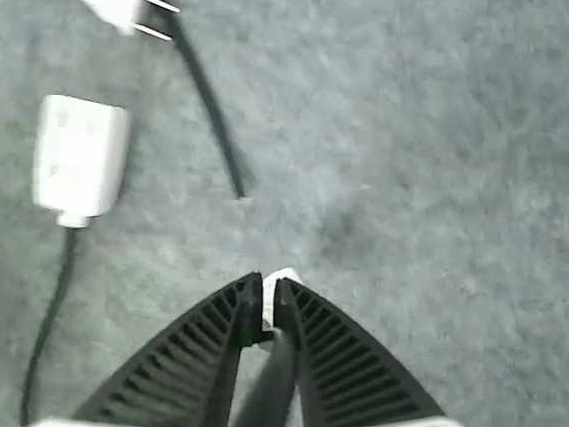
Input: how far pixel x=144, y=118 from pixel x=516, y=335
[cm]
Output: Around 20.9 centimeters
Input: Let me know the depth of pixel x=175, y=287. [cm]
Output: Around 22.9 centimeters
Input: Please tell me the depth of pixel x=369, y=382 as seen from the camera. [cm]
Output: Around 9.1 centimeters
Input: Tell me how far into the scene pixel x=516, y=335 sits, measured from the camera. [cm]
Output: Around 22.4 centimeters
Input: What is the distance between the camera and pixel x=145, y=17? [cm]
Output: Around 21.4 centimeters
